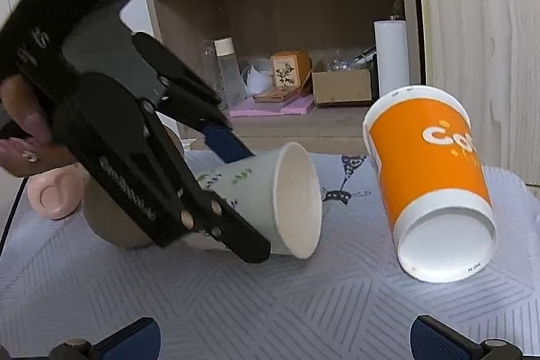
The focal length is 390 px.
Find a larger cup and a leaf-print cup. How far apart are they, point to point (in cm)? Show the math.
Larger cup: pixel (433, 183), depth: about 20.2 cm
Leaf-print cup: pixel (284, 199), depth: about 23.0 cm
Gap in the image plane: about 8.2 cm
Depth gap = 23.0 - 20.2 = 2.8 cm
Distance = sqrt(gap in the image plane^2 + depth gap^2) = sqrt(8.2^2 + 2.8^2) = 8.7 cm
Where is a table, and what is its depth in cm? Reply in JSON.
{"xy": [289, 330], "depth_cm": 20.9}
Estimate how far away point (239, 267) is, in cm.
25.9
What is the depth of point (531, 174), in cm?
50.8
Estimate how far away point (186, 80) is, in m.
0.236
